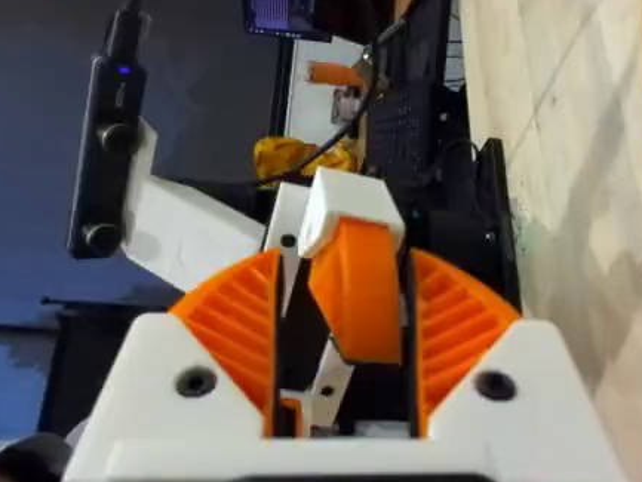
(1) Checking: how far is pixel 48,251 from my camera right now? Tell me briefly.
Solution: Pixel 48,251 has a depth from the camera of 256.8 cm.
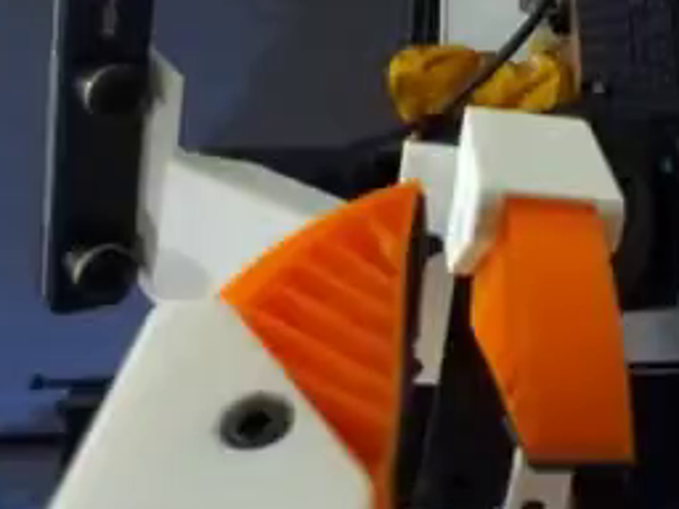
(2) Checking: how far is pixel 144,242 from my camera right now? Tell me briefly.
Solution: Pixel 144,242 has a depth from the camera of 36.2 cm.
